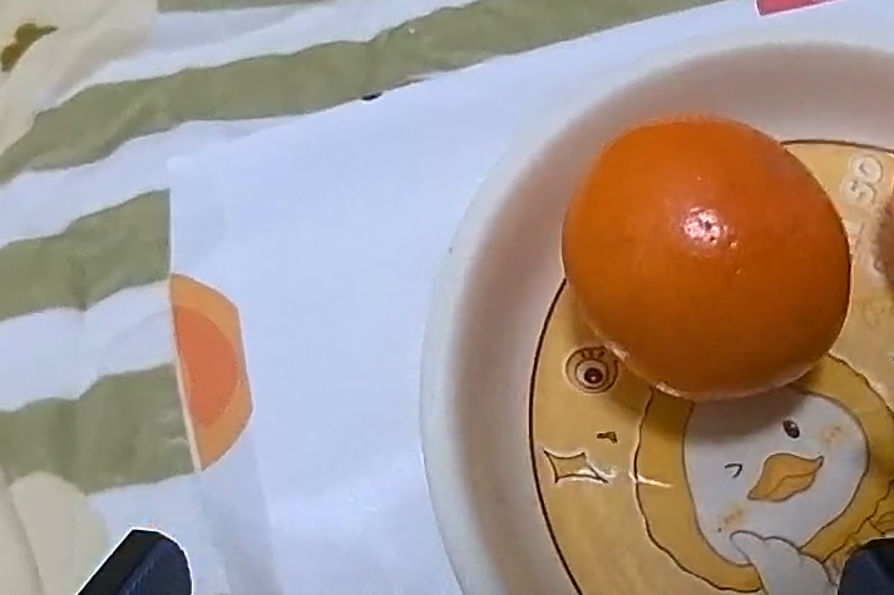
Query: Quick one: is the orange at 709,256 under 11 centimeters wide?
Result: yes
Query: What's the distance to the orange at 709,256 from the camera position, in cm? Reply in plain English.
Result: That's 13.3 centimeters.
Query: Distance of the orange at 709,256 relative to the yellow cartoon plate at 646,550, in cm? Reply in plain English.
Result: Estimated: 6.2 centimeters.
